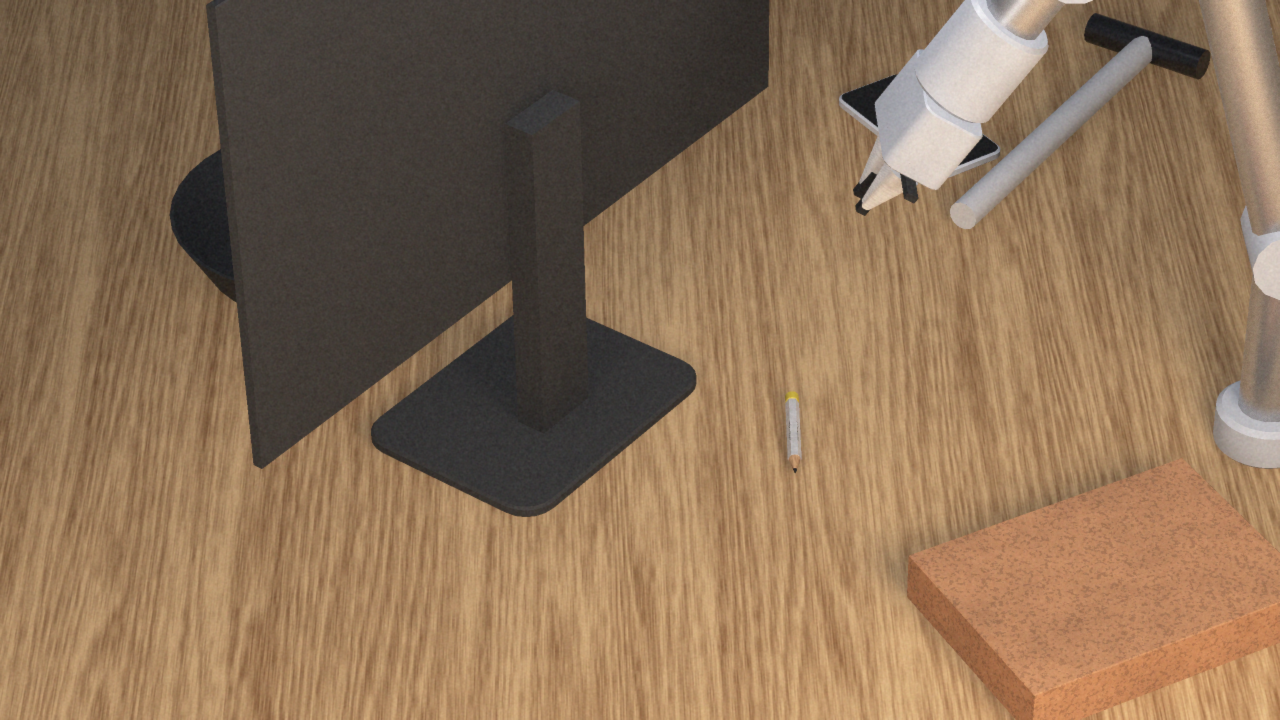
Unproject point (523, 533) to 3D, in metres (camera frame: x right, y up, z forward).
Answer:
(-0.085, -0.127, 2.587)

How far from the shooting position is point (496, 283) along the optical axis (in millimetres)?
2584

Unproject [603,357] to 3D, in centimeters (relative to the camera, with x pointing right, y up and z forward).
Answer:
(-2.8, 0.2, 274.0)

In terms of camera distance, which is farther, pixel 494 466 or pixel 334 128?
pixel 494 466

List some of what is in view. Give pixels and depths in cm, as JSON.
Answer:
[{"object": "monitor", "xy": [454, 204], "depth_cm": 250.2}, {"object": "pencil", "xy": [793, 429], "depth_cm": 266.5}]

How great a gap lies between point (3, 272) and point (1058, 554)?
0.91m

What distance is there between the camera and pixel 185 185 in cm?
287.8

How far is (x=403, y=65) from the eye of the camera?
2390 mm

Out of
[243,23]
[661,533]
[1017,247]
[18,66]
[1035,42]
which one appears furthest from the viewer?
[18,66]

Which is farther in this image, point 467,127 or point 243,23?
point 467,127

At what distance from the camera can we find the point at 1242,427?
2620 mm

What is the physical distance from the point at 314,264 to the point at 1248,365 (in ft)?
2.32

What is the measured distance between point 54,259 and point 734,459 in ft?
2.00

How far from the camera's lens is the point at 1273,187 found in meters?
2.50

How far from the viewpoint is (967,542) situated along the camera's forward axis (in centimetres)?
250.9

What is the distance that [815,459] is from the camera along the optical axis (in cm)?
265.1

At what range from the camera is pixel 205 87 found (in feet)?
10.09

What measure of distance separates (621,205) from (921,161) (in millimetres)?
513
